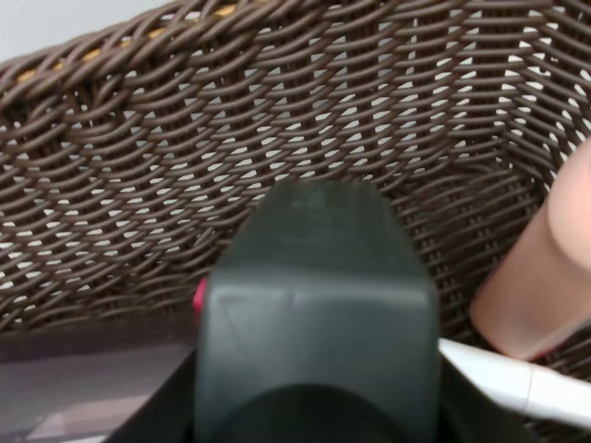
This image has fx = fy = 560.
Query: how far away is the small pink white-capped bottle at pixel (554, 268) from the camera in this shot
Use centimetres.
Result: 14 cm.
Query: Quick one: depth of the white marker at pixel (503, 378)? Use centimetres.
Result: 17 cm.
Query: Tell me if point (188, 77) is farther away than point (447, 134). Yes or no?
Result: No.
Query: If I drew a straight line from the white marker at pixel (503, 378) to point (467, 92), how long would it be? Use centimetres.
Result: 11 cm.
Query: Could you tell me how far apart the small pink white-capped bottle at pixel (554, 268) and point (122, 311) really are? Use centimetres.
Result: 16 cm.
